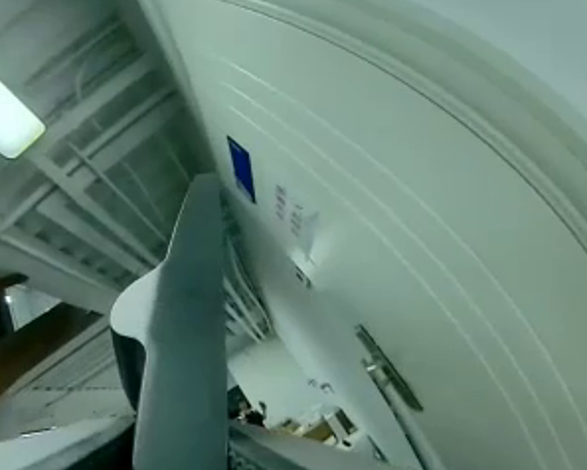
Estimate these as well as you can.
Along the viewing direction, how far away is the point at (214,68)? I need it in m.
0.748 metres.
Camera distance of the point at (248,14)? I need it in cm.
50.7 centimetres.
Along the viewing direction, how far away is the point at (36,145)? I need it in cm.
85.5 centimetres.
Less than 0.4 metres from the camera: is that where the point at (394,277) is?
No.
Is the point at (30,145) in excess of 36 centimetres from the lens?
Yes.
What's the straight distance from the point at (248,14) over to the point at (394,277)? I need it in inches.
23.9 inches.
